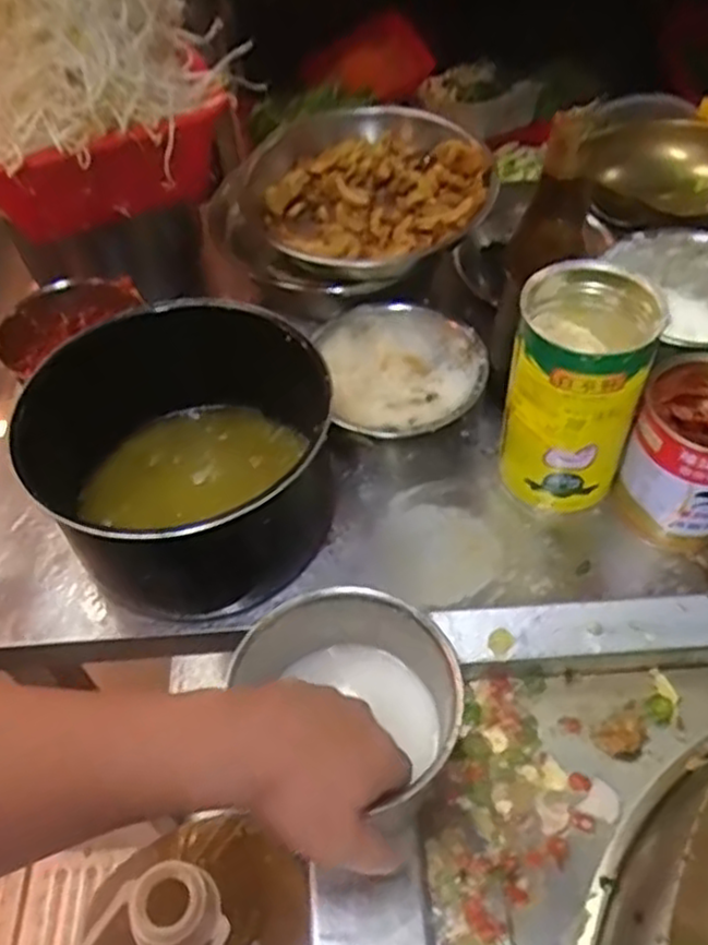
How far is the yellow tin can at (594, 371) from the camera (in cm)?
63.3
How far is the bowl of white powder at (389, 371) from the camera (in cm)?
75.1
